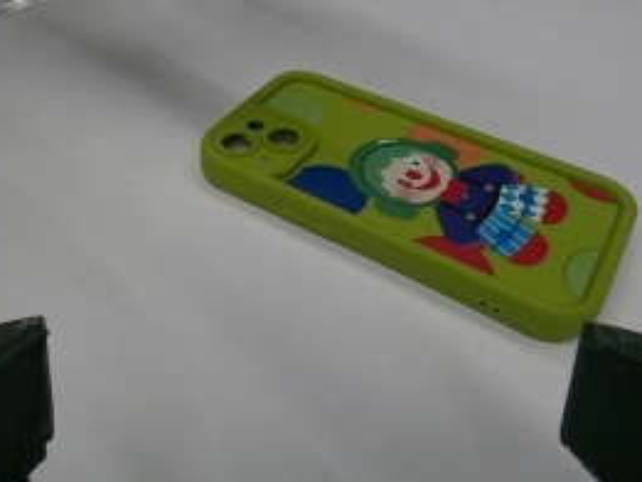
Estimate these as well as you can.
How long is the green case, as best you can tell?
5.9 inches
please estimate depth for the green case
7.2 inches
